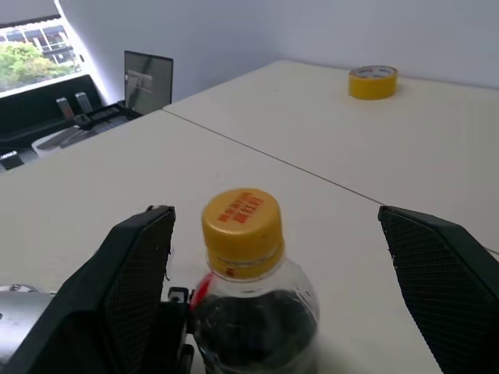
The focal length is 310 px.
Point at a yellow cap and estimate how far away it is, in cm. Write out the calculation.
Pixel: (242, 220)
Opposite edges: (237, 190), (248, 277)
Span in the image = √((248 - 237)² + (277 - 190)²) = 88 px
Actual span ≈ 3.1 cm
Distance from the camera = focal length × actual span / span in the image = 310 × 3.1 / 88 = 10.9 cm
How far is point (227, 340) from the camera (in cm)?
12.1
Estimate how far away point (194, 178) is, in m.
0.425
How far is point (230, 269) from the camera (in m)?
0.108
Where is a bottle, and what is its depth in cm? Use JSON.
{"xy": [255, 305], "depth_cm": 11.9}
